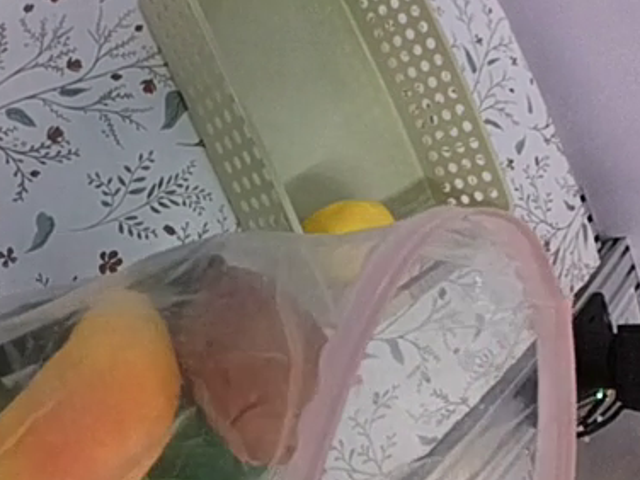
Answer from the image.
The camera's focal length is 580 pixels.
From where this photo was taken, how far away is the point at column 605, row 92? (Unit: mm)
~666 mm.

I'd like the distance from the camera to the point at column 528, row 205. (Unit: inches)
~24.3 in.

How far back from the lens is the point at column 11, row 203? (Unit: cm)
~33.0 cm.

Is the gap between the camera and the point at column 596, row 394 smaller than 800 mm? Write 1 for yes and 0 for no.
1

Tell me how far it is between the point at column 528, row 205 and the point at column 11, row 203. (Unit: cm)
~51.4 cm.

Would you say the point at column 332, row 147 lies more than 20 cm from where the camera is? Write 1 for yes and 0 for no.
1

